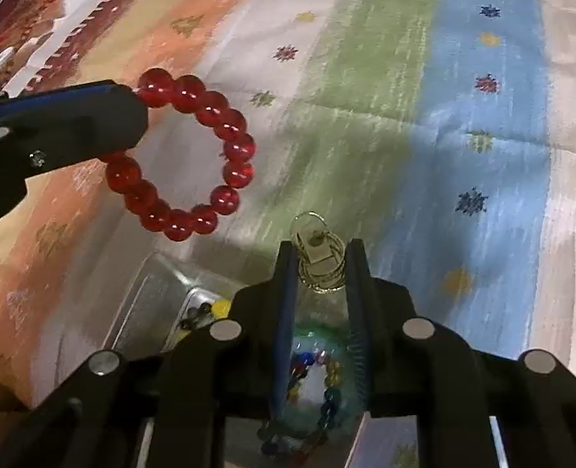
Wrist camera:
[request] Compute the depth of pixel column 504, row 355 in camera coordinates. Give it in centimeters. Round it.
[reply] 21 centimetres
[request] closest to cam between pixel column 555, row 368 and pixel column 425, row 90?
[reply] Pixel column 555, row 368
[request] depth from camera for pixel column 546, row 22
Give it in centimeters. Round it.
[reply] 31 centimetres
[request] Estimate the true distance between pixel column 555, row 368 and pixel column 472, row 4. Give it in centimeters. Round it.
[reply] 41 centimetres
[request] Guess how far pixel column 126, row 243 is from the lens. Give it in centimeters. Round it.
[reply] 30 centimetres
